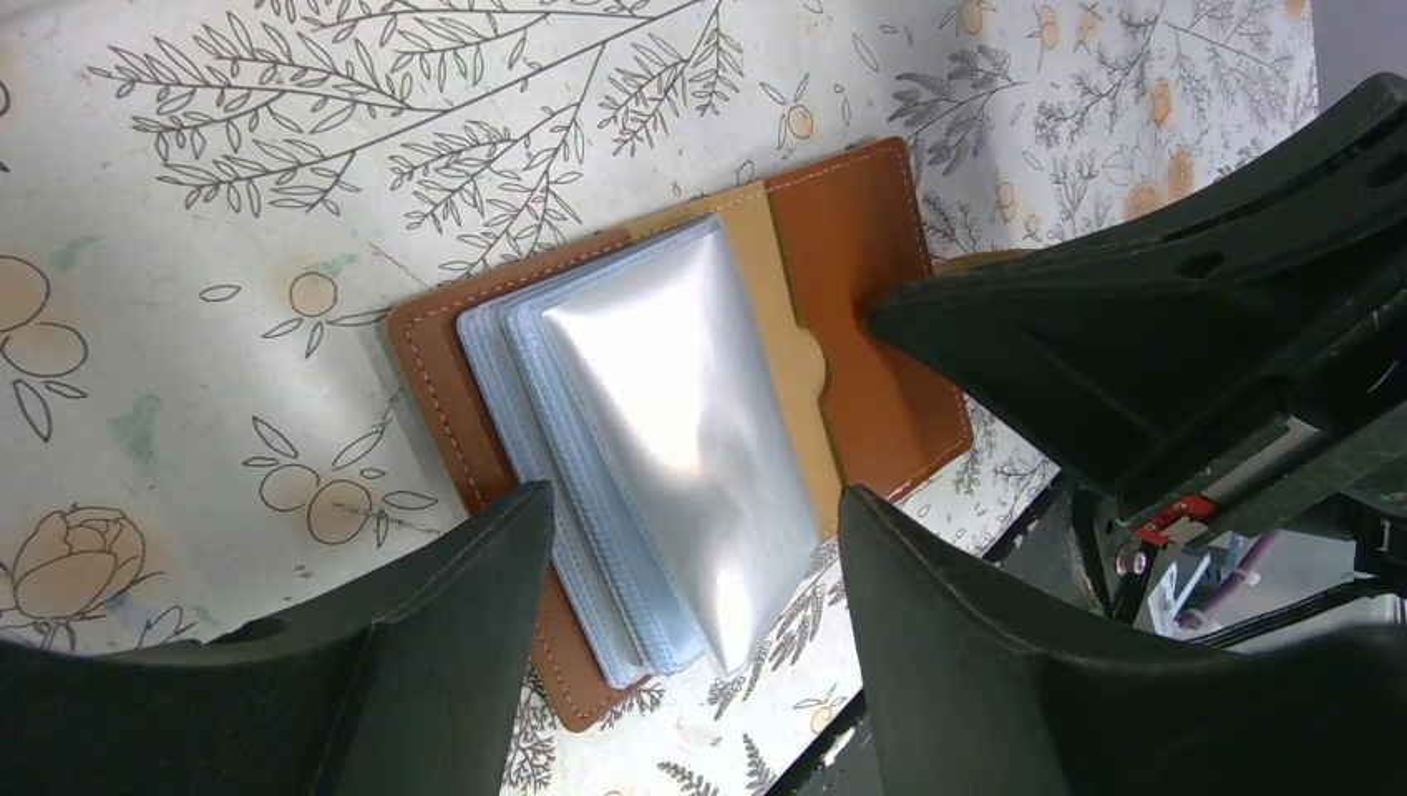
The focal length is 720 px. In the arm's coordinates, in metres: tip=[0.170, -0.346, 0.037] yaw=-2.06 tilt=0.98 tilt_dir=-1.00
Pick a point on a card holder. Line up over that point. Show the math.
Card holder: at (481, 322)
Spot straight below the gripper: (671, 488)
Error right in the image ≈ -0.038 m
Error up in the image ≈ 0.035 m
Image right, in the arm's axes = (cos(yaw), sin(yaw)) = (cos(-2.06), sin(-2.06)) = (-0.470, -0.883)
Image up, in the arm's axes = (-sin(yaw), cos(yaw)) = (0.883, -0.470)
Move = error right × image right + error up × image up = -0.038 × (-0.470, -0.883) + 0.035 × (0.883, -0.470) = (0.049, 0.017) m
Target = tip + move = (0.170, -0.346) + (0.049, 0.017) = (0.219, -0.329) m
Length of the move = √(0.049² + 0.017²) = 0.052 m
Already lined up (within 0.02 m)? 0.052 ≥ 0.02, so no
